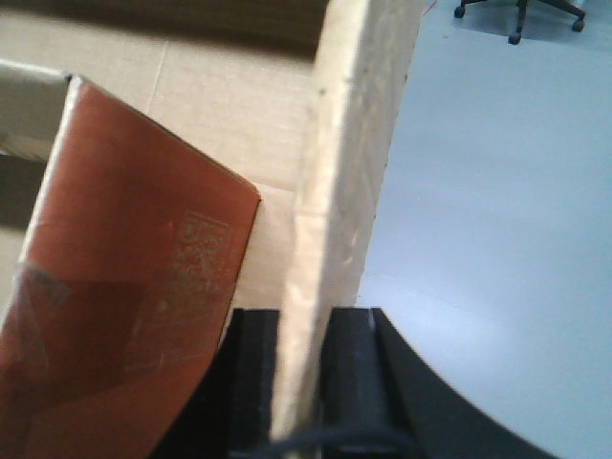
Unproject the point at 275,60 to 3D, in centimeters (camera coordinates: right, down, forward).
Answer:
(-1.8, -9.1, 28.2)

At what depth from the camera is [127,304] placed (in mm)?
187

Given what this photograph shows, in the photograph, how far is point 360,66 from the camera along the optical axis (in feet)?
0.341

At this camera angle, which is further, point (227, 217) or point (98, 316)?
point (227, 217)

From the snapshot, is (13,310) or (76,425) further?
(76,425)

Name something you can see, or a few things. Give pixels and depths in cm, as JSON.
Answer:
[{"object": "red-printed box", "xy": [125, 249], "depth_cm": 17.5}, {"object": "brown cardboard box", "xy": [354, 143], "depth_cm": 11.2}]

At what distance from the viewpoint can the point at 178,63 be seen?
291 millimetres

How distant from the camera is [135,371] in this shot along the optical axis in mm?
209

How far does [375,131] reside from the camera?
14.7cm

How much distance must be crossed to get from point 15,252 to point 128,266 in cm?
16.1

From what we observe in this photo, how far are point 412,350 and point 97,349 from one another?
0.130 metres

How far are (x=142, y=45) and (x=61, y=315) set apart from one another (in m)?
0.199

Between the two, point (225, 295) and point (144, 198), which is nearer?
point (144, 198)

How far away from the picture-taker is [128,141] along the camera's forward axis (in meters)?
0.168

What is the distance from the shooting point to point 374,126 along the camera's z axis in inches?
5.56

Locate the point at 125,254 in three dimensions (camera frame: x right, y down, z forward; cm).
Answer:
(-6.7, 1.5, 17.6)

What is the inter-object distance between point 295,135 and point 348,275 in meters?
0.154

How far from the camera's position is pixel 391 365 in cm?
8.5
